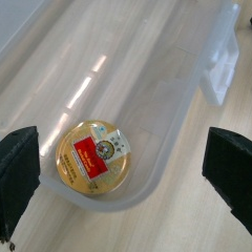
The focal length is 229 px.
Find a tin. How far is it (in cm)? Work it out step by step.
Location: (92, 157)
Opposite edges: (59, 175), (127, 141)
Size in the image = sqrt((127 - 59)**2 + (175 - 141)**2) = 76 px
True size ~ 6.9 cm
Distance = focal length * true size / size in the image = 229 * 6.9 / 76 = 20.8 cm
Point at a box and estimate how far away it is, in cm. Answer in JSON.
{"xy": [173, 130], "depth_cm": 25.1}
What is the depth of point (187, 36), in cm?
30.0
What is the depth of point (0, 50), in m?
0.284
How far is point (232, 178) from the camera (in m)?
0.082
